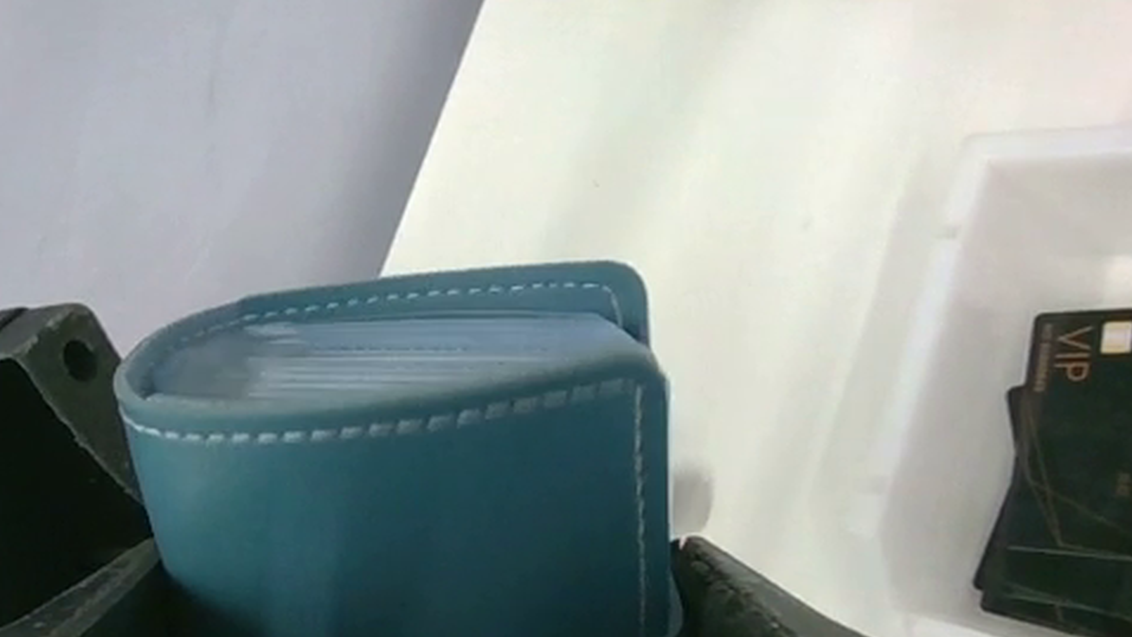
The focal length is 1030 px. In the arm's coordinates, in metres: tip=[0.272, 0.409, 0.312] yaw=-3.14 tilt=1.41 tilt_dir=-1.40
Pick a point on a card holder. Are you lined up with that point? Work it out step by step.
Card holder: at (413, 519)
Spot straight below the gripper: (422, 556)
Error right in the image ≈ 0.028 m
Error up in the image ≈ -0.009 m (measured parallel to the ground, though from here the point appears above the landing spot)
Image right, in the arm's axes = (cos(yaw), sin(yaw)) = (cos(-3.14), sin(-3.14)) = (-1.000, -0.002)
Image up, in the arm's axes = (-sin(yaw), cos(yaw)) = (0.002, -1.000)
Move = error right * image right + error up * image up = 0.028 * (-1.000, -0.002) + (-0.009) * (0.002, -1.000) = (-0.028, 0.009) m
Target = tip + move = (0.272, 0.409) + (-0.028, 0.009) = (0.244, 0.418) m
Length of the move = sqrt((-0.028)^2 + 0.009^2) = 0.029 m
Lined up (within 0.02 m)? 0.029 >= 0.02, so no
